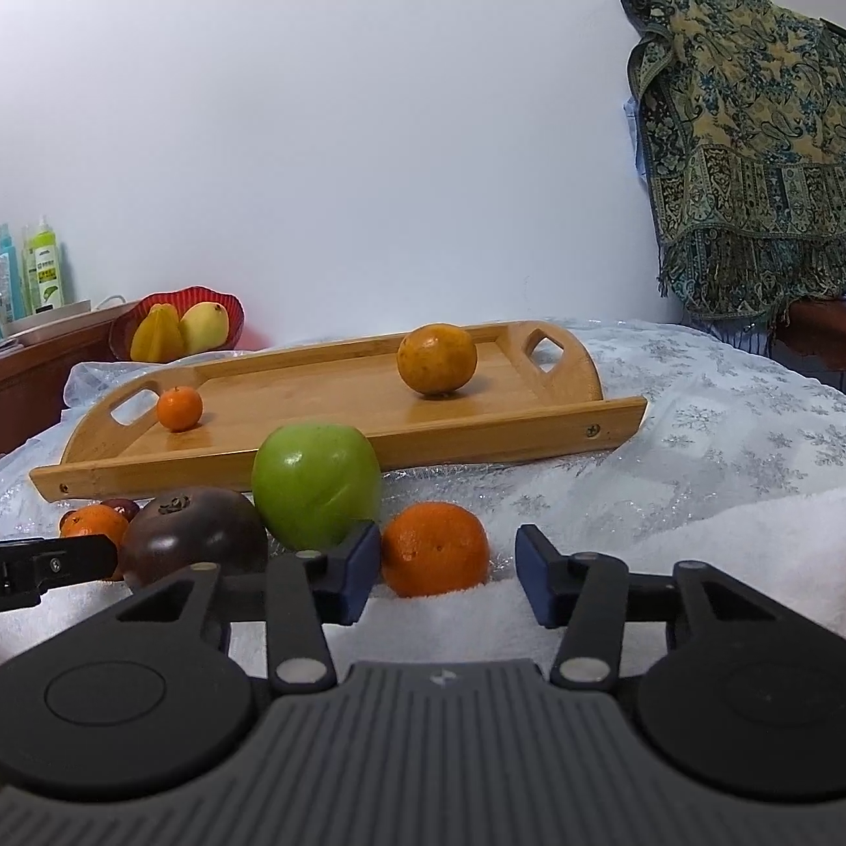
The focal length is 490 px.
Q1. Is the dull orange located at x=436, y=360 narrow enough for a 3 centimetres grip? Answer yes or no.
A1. No.

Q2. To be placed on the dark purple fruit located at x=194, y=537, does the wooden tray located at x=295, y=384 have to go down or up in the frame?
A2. down

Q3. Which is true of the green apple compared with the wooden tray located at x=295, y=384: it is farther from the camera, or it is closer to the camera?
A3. closer

